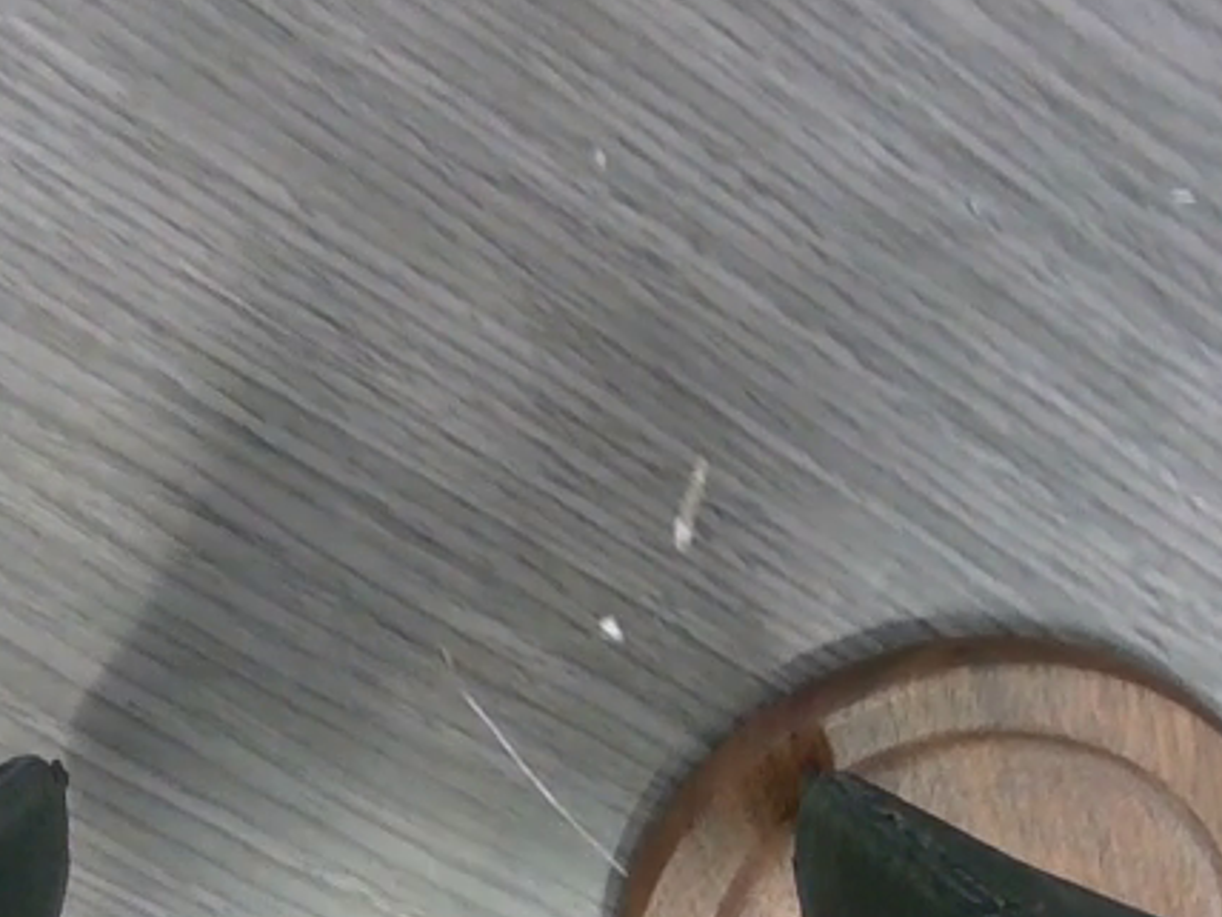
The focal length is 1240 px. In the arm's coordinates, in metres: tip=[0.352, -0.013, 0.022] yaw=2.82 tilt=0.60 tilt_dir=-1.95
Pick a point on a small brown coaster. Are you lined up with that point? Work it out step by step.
Small brown coaster: pixel (1066, 809)
Going straight down, the gripper lands at: (425, 772)
Gap right in the image ≈ 0.079 m
Gap up in the image ≈ -0.003 m
Image right, in the arm's axes = (cos(yaw), sin(yaw)) = (cos(2.82), sin(2.82)) = (-0.949, 0.316)
Image up, in the arm's axes = (-sin(yaw), cos(yaw)) = (-0.316, -0.949)
Move = gap right × image right + gap up × image up = 0.079 × (-0.949, 0.316) + (-0.003) × (-0.316, -0.949) = (-0.074, 0.028) m
New position = tip + move = (0.352, -0.013) + (-0.074, 0.028) = (0.278, 0.015) m
Length of the move = √((-0.074)² + 0.028²) = 0.079 m
Lined up (within 0.02 m)? 0.079 ≥ 0.02, so no
